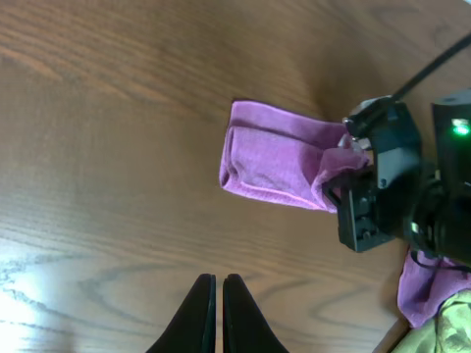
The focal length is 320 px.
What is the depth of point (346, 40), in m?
0.474
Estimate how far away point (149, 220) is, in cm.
37.4
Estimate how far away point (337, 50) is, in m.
0.469
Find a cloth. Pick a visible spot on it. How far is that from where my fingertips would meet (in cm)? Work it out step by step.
Where the fingertips would meet: pixel (214, 289), depth ≈ 9.5 cm
Cloth: pixel (284, 157), depth ≈ 42.9 cm
Forward = object depth − fingertip depth = 42.9 − 9.5 = 33.4 cm
Right of the fingertips ≈ 9.0 cm
Down from the fingertips ≈ -6.0 cm
Distance = √(forward² + right² + down²) = √(33.4² + 9.0² + (-6.0)²) = 35.1 cm
